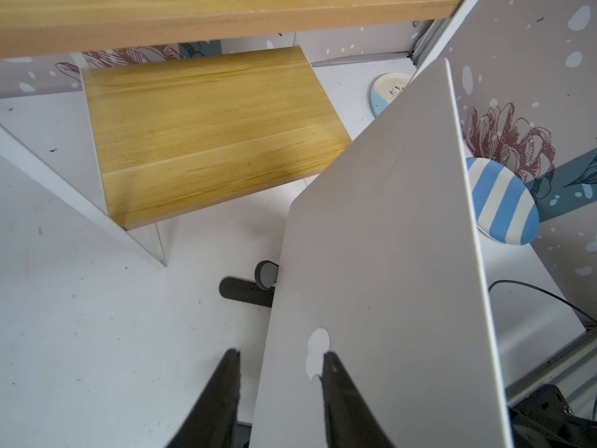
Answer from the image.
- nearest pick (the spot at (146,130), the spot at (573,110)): spot at (146,130)
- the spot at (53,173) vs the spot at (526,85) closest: spot at (53,173)
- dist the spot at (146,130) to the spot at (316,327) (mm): 260
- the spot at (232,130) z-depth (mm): 292
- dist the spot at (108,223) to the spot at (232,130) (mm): 158
